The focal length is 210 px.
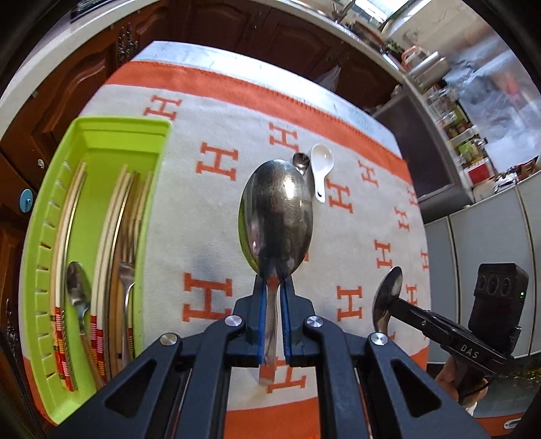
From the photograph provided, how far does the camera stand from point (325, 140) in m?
0.32

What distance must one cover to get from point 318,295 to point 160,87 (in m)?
0.35

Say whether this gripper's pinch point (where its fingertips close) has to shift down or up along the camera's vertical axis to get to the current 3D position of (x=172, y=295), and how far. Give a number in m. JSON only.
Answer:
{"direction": "down", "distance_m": 0.025}

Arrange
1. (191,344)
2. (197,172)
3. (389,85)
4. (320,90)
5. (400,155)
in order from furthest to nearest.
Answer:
(389,85) > (400,155) > (320,90) > (197,172) > (191,344)

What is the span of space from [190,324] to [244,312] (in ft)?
0.36

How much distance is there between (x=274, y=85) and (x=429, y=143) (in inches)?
28.83

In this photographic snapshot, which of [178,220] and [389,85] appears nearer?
[178,220]

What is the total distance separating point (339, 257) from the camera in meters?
0.25

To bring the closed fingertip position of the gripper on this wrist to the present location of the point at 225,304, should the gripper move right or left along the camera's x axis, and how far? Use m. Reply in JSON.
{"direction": "left", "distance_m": 0.041}

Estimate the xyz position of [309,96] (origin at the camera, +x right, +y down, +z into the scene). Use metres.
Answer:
(0.083, -0.270, 0.356)

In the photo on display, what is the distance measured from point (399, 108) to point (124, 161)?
1.12m

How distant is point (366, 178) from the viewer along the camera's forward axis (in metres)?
0.34

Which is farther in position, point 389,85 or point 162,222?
point 389,85

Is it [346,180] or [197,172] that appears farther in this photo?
[346,180]

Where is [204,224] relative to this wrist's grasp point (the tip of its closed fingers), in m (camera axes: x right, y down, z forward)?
(-0.063, -0.040, 0.067)

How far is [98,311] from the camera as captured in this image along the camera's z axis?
12.5cm

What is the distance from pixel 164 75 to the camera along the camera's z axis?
226 millimetres

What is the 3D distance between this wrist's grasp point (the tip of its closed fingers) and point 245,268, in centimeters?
7.5

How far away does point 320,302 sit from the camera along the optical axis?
0.23 m

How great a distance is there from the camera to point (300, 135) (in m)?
0.29

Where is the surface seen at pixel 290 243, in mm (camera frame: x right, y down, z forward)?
(12, 8, 114)

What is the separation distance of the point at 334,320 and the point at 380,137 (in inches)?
17.88

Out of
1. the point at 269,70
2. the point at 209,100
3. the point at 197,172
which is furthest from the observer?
the point at 269,70

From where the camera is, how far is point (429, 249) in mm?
606

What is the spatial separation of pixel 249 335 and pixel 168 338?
0.03 metres

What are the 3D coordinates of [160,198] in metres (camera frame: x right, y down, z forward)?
(-0.108, -0.031, 0.185)

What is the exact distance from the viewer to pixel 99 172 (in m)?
0.16
